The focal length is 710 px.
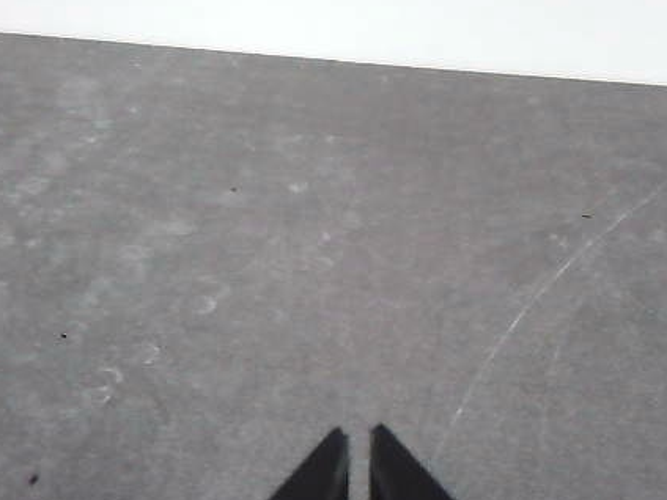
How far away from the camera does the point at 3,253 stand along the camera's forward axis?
38.2 centimetres

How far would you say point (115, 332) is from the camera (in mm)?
331

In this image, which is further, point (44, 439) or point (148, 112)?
point (148, 112)

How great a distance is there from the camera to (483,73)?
713mm

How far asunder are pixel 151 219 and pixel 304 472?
34.2 centimetres

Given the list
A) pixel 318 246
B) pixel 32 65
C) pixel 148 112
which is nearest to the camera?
pixel 318 246

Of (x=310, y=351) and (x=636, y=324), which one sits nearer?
(x=310, y=351)

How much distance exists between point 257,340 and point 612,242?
0.770 ft

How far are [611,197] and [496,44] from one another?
0.868ft

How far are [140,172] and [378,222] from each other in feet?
0.537

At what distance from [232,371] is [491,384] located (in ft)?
0.381

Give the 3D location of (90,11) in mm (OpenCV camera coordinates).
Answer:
(-232, -227, 700)

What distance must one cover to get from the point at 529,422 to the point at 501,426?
0.013m

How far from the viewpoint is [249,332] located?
1.105 ft

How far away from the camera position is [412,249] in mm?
413

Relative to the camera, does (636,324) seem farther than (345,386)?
Yes

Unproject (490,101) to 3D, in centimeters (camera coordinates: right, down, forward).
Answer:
(14.1, -13.4, 64.1)

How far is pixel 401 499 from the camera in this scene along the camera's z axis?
9.3 centimetres

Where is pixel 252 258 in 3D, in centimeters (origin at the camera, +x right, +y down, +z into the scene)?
(-4.5, 0.5, 39.4)

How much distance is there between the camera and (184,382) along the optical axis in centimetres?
30.5

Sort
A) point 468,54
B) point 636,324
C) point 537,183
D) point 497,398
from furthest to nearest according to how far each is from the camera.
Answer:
1. point 468,54
2. point 537,183
3. point 636,324
4. point 497,398

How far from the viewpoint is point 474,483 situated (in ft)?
0.869

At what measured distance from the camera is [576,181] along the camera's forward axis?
1.666 ft
